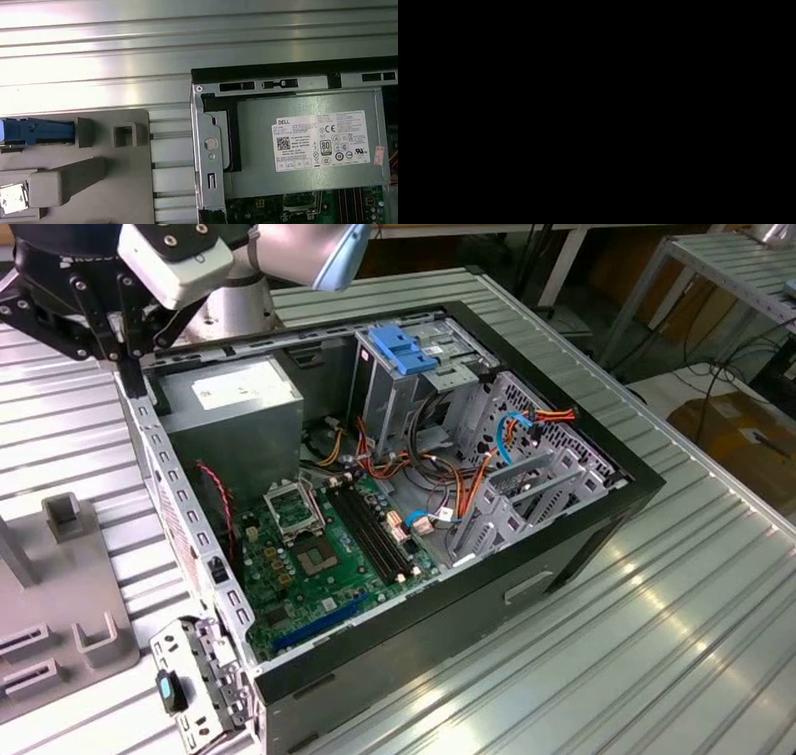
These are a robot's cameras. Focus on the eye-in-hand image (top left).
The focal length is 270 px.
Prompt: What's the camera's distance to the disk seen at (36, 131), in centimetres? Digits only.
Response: 24.9

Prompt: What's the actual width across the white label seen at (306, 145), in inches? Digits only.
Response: 1.6

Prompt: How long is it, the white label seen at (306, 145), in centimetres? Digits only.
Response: 7.7

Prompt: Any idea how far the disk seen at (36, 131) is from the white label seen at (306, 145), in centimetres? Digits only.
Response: 23.7

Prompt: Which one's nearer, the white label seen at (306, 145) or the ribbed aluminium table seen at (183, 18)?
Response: white label

